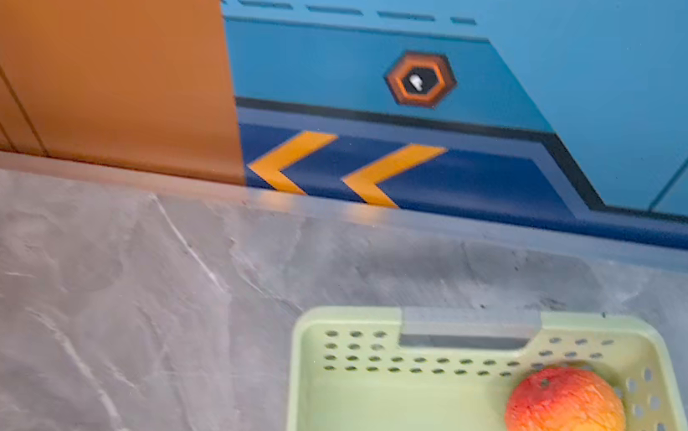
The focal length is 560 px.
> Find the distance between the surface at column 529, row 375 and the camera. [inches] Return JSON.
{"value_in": 15.2}
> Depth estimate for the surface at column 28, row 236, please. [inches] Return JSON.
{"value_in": 18.0}
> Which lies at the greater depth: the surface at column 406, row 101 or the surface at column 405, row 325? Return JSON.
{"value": "surface at column 406, row 101"}
